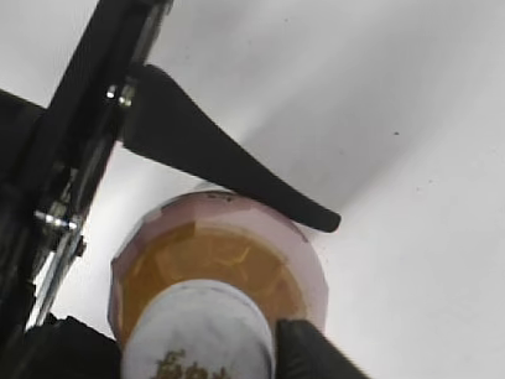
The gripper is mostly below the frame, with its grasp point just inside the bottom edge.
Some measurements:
Prompt: How far away from the fingertips is the cap at (198, 362)? Roughly is fine.
Response: 1 cm

